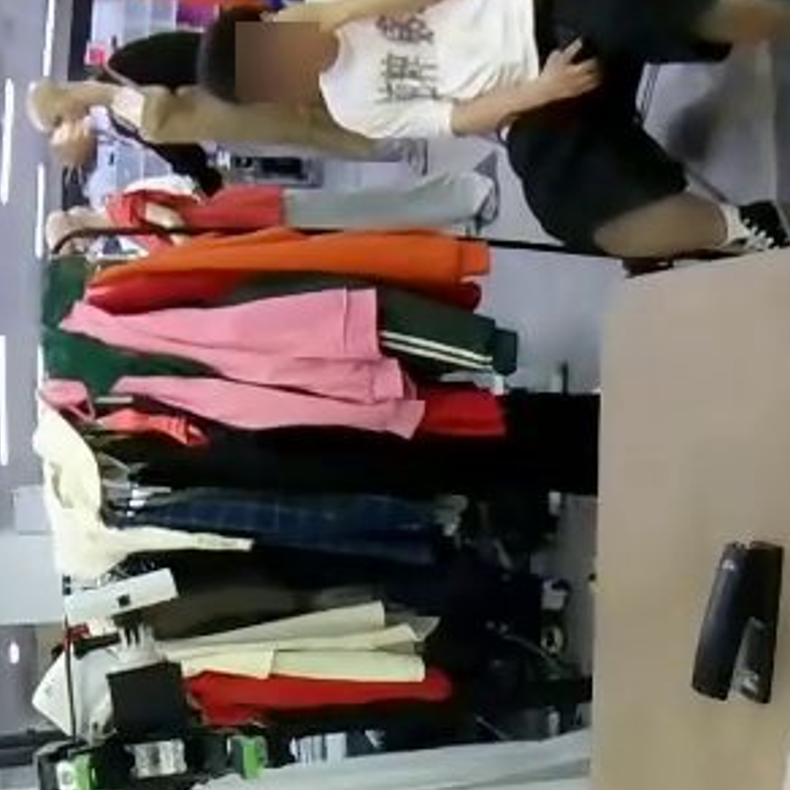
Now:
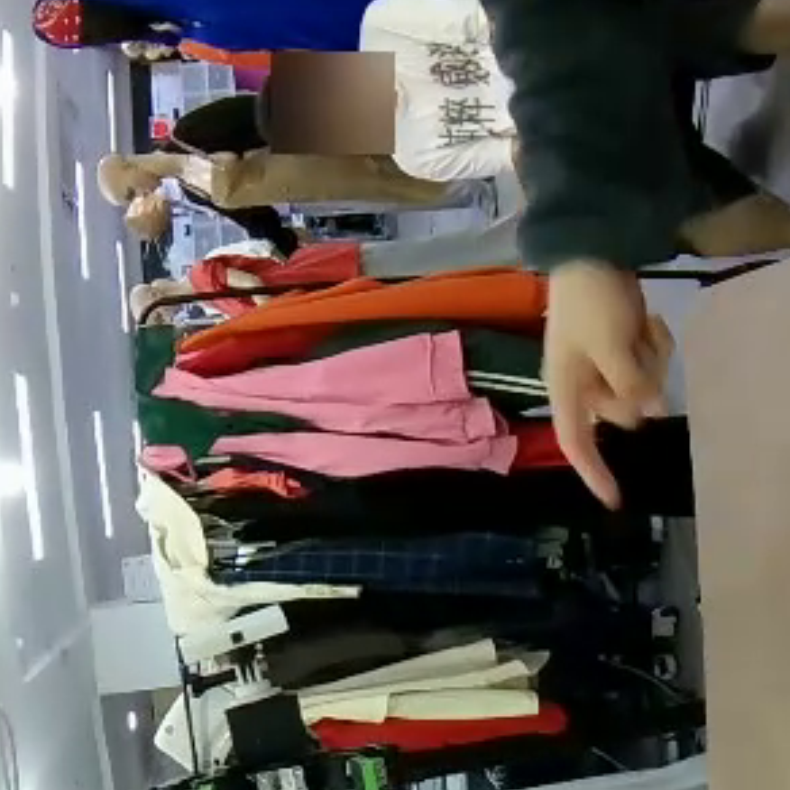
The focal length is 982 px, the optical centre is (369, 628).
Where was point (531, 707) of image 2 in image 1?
[416, 673]
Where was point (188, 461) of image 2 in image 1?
[88, 398]
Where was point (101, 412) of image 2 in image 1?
[6, 338]
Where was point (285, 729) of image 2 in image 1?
[166, 698]
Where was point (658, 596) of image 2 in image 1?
[550, 568]
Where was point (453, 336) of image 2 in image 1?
[369, 294]
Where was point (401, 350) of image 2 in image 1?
[316, 303]
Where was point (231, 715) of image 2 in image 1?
[112, 680]
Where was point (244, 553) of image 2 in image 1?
[139, 496]
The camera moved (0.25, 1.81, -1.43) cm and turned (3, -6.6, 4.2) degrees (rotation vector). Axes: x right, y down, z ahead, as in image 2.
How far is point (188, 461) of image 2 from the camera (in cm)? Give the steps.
Match in image 1: (88, 398)
Lens distortion: too large to triangulate
Depth ≈ 191.0 cm
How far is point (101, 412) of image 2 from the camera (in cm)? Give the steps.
Match in image 1: (6, 338)
Lens distortion: too large to triangulate
Depth ≈ 602.8 cm
